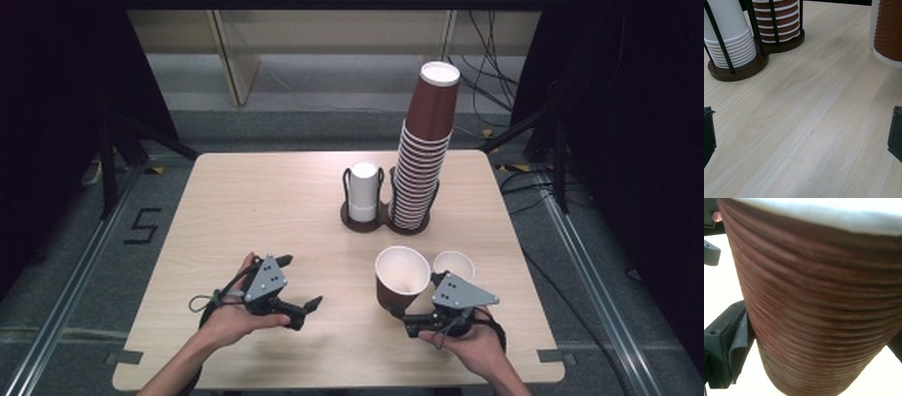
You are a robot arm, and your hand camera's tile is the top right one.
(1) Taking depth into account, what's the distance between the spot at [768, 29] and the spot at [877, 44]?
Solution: roughly 7.6 inches
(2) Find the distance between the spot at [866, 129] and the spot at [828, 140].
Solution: roughly 1.7 inches
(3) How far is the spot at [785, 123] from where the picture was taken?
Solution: roughly 8.3 inches
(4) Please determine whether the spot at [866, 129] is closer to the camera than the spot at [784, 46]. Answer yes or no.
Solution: yes
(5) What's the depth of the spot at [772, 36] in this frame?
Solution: roughly 12.6 inches
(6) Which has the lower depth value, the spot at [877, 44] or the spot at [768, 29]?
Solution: the spot at [877, 44]
